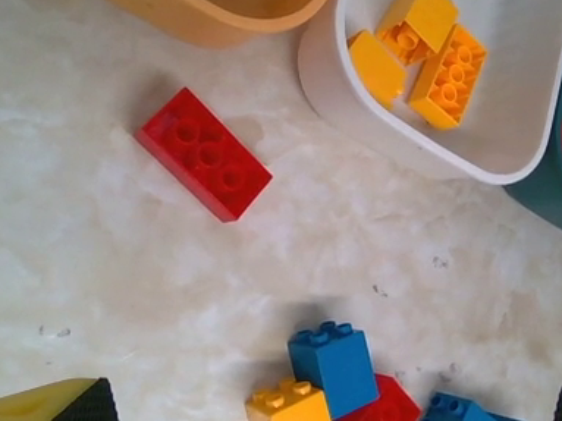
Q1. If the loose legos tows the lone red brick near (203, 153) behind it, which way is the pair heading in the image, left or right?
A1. right

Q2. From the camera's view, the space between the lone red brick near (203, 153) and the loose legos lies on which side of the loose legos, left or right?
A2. left

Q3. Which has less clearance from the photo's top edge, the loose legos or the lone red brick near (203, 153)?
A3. the lone red brick

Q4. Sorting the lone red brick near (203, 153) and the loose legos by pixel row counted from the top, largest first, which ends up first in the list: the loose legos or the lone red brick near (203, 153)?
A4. the loose legos

